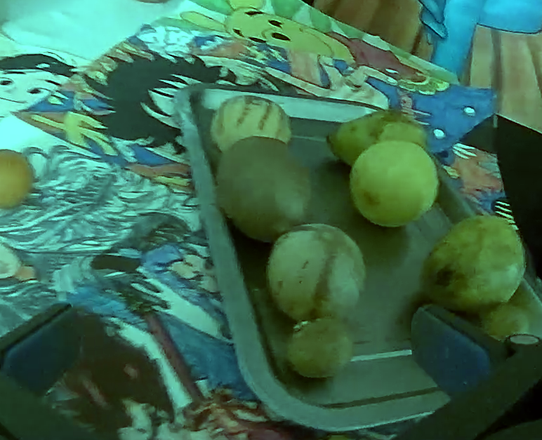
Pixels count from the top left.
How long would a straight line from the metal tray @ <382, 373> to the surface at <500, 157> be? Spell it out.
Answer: Eighty-seven centimetres
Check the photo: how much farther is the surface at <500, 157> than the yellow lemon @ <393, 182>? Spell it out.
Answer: Sixty-six centimetres
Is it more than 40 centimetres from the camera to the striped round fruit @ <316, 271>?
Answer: No
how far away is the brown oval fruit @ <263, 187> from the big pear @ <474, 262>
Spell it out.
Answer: Twelve centimetres
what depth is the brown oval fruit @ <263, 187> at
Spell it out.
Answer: Twenty-seven centimetres
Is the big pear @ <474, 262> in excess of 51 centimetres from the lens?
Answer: No
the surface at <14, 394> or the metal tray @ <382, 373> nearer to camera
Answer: The surface at <14, 394>
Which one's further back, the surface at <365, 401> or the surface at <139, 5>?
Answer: The surface at <139, 5>
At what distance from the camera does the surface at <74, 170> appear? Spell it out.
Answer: Twenty-nine centimetres
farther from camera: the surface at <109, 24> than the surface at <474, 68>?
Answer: No
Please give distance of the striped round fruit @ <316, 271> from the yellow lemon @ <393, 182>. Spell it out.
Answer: Eleven centimetres
